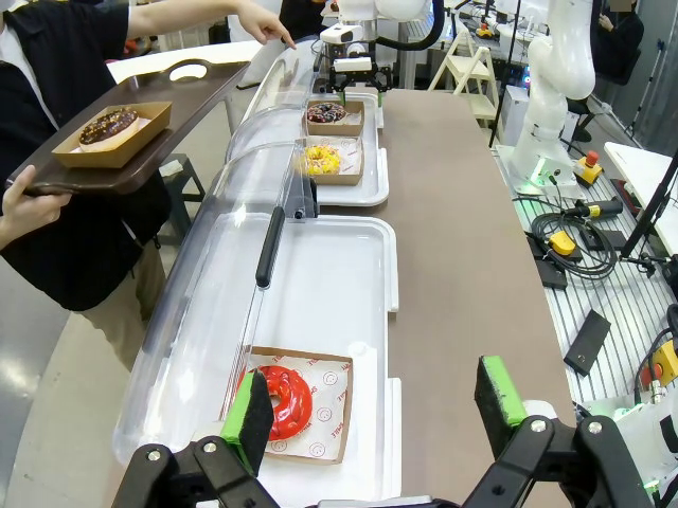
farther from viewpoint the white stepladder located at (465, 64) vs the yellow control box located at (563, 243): the white stepladder
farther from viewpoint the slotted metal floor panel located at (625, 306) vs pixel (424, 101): pixel (424, 101)
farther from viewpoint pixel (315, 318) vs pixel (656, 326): pixel (656, 326)
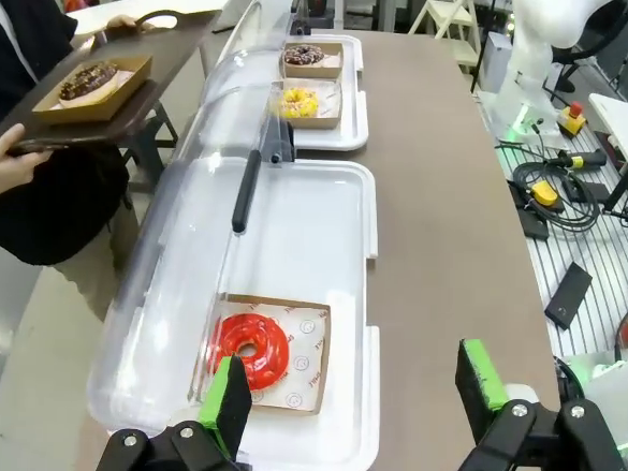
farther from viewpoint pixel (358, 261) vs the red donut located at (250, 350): pixel (358, 261)
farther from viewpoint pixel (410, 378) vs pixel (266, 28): pixel (266, 28)
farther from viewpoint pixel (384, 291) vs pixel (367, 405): pixel (384, 291)
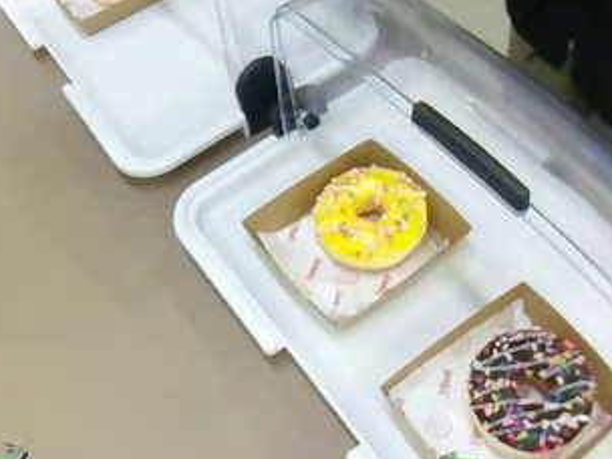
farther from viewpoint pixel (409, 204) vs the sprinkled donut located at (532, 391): pixel (409, 204)
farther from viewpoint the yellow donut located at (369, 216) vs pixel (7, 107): pixel (7, 107)
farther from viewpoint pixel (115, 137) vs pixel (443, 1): pixel (443, 1)
